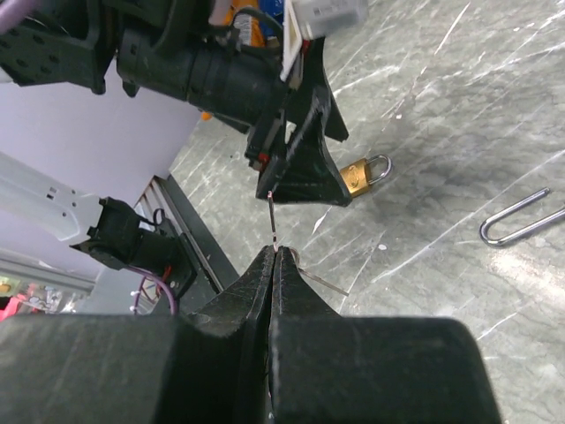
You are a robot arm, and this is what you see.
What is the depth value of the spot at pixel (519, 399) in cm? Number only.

20.3

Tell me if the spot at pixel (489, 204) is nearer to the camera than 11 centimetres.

no

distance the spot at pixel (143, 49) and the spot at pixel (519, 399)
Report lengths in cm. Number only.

32.4

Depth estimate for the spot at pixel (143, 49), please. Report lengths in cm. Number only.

23.4

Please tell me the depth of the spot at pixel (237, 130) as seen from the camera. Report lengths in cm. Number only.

58.1

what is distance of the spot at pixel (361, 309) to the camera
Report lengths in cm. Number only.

30.0

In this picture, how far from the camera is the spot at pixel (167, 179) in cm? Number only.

78.1

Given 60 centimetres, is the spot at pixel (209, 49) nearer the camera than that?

yes

